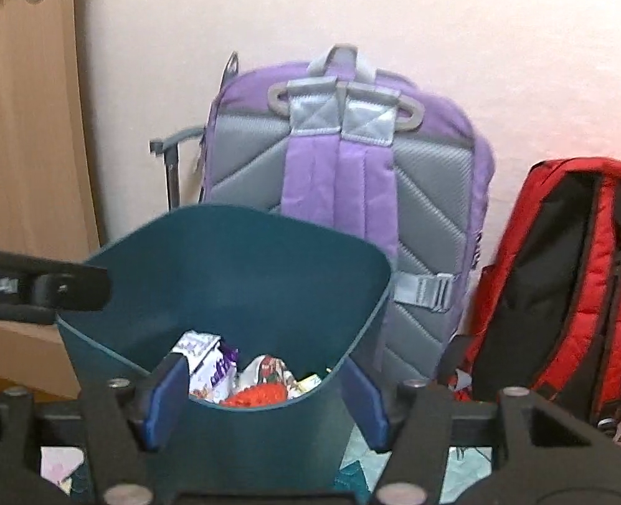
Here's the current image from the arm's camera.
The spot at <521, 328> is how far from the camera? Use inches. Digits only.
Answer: 20.6
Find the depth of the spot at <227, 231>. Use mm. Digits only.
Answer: 456
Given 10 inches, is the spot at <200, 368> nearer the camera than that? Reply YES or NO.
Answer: NO
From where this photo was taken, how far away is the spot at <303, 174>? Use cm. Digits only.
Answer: 44.5
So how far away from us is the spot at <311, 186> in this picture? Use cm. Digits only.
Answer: 44.7
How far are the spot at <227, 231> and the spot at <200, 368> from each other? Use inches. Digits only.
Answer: 5.6
